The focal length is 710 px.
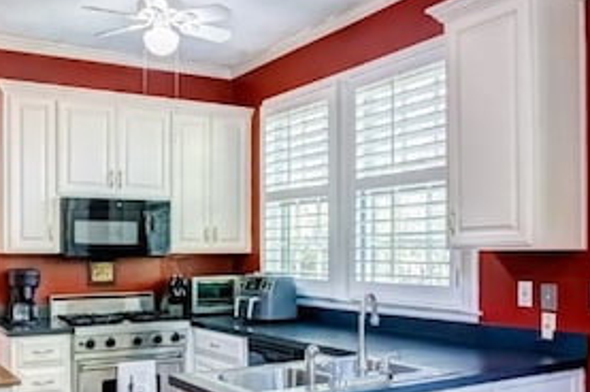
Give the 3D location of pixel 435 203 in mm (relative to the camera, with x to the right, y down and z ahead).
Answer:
(715, 45, 3642)

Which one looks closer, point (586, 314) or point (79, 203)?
point (586, 314)

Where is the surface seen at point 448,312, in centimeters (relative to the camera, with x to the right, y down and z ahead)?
(76, 58, 349)

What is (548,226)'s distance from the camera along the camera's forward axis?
9.00 ft

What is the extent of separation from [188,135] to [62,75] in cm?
93

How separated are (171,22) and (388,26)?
1232mm

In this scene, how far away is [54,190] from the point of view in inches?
181

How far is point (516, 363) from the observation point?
2758 mm

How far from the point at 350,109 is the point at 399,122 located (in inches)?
18.9

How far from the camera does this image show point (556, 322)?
9.70 feet

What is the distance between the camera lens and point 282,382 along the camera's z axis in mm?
2803

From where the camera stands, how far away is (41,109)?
459 centimetres

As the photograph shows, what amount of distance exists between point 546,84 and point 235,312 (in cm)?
269

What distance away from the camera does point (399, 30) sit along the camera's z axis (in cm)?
397

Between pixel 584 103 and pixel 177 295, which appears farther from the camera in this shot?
pixel 177 295

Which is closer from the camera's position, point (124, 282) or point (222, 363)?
point (222, 363)

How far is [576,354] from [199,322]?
244 centimetres

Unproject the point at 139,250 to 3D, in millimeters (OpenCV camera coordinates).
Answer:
(-1064, 379, 4857)

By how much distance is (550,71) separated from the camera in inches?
110

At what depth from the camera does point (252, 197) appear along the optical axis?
533 cm

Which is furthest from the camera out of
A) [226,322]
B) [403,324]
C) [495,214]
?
[226,322]

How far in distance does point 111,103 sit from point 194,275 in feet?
4.57

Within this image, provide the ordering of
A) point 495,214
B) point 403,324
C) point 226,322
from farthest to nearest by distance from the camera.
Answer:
point 226,322
point 403,324
point 495,214
